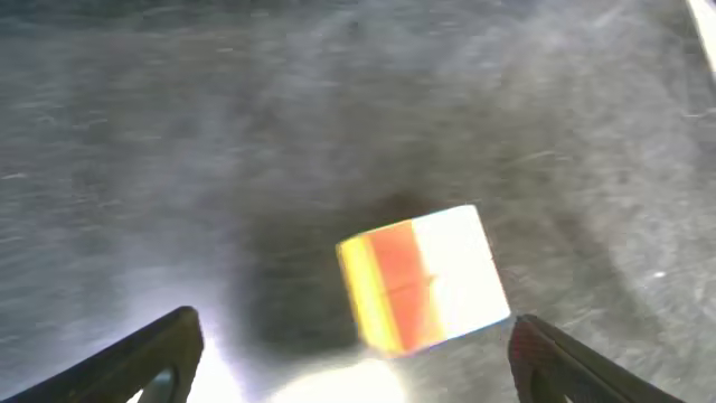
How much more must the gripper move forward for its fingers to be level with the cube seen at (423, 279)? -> Roughly 47 millimeters
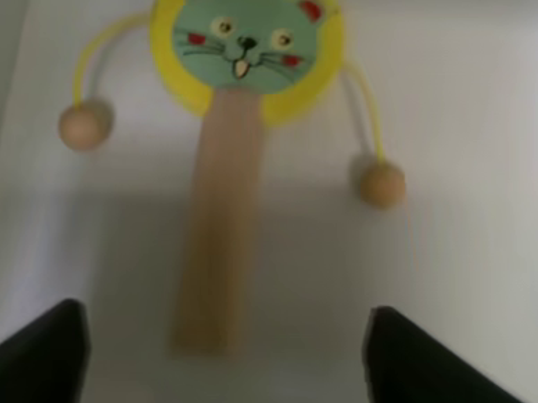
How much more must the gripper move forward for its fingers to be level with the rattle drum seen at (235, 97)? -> Roughly 41 millimeters
